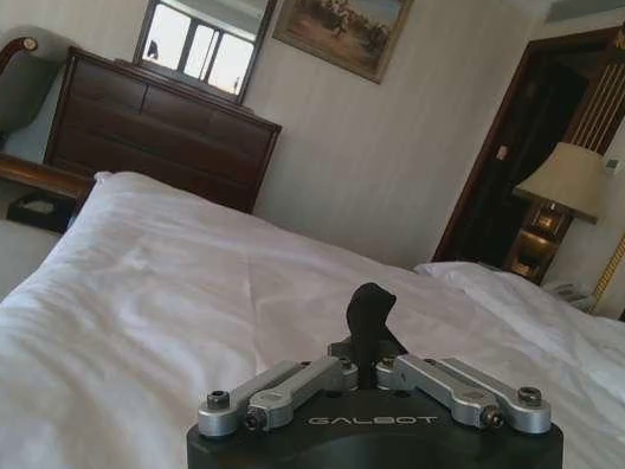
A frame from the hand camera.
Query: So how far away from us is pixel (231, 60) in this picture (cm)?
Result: 302.5 cm.
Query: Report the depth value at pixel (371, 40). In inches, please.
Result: 125.2 in.
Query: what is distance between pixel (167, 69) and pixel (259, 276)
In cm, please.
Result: 249.2 cm.
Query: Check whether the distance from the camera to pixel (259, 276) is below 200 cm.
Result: Yes.
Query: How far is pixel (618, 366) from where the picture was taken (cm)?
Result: 102.3 cm.
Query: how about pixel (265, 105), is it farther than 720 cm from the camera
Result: No.
